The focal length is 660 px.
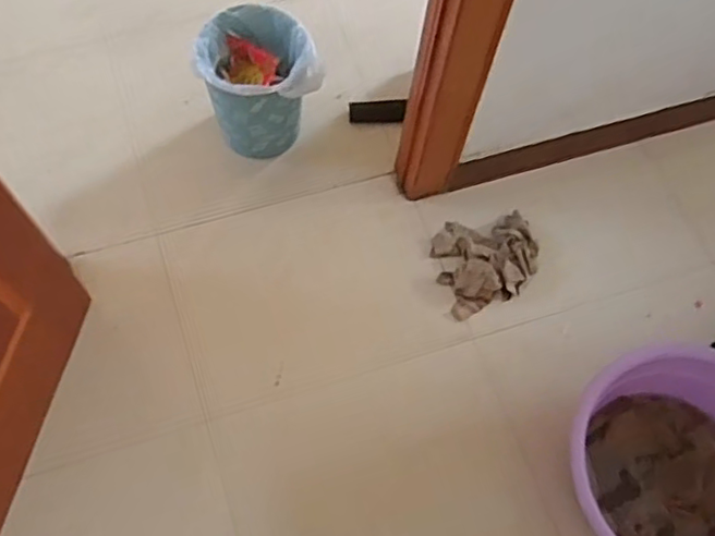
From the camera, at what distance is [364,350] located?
4.778ft

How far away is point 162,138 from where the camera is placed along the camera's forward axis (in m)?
1.673

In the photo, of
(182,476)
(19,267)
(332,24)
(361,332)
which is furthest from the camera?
(332,24)

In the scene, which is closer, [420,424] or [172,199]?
[420,424]

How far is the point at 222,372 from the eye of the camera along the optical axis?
1.384 m

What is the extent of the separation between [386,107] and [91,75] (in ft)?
2.712

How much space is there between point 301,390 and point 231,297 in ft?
0.841

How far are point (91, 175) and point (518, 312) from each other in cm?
110.6

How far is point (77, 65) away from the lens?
1848 mm

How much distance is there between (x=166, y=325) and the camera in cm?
142.2

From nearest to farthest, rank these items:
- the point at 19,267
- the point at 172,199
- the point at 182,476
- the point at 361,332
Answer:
the point at 19,267 → the point at 182,476 → the point at 361,332 → the point at 172,199

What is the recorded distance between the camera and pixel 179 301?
1443mm

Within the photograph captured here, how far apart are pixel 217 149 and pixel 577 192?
0.885 meters

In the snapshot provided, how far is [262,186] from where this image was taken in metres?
1.716

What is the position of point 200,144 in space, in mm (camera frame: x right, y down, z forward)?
(-400, -309, 1694)

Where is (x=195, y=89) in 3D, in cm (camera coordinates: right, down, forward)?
(-42.0, -45.6, 174.4)

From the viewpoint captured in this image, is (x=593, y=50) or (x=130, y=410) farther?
(x=593, y=50)

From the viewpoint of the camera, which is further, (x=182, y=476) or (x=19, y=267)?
(x=182, y=476)

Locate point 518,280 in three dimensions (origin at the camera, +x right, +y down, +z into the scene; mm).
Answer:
(359, 32, 1500)

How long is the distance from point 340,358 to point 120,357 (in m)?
0.476

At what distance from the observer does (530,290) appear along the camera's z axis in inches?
59.41

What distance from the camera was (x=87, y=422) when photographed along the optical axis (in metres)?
1.326

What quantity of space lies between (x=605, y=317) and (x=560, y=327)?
11.7 centimetres
